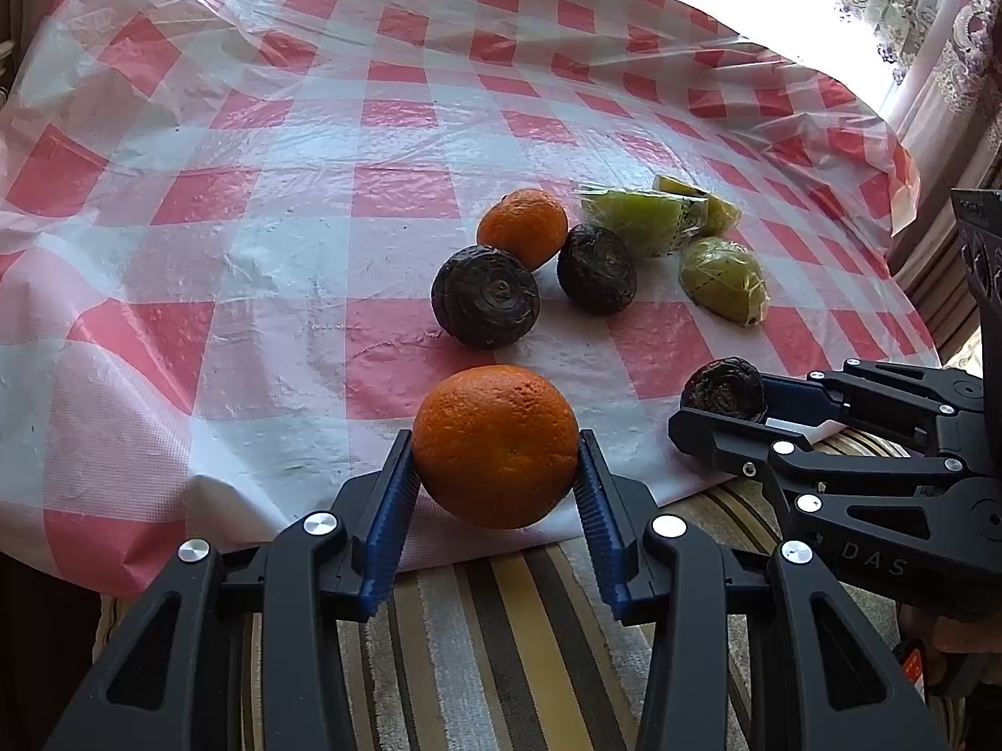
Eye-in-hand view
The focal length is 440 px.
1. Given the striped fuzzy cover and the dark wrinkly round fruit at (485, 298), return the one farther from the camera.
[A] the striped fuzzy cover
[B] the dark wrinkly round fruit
[B] the dark wrinkly round fruit
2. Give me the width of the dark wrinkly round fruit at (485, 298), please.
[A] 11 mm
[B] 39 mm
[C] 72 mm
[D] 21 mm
[B] 39 mm
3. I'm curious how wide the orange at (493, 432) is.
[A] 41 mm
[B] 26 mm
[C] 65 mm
[A] 41 mm
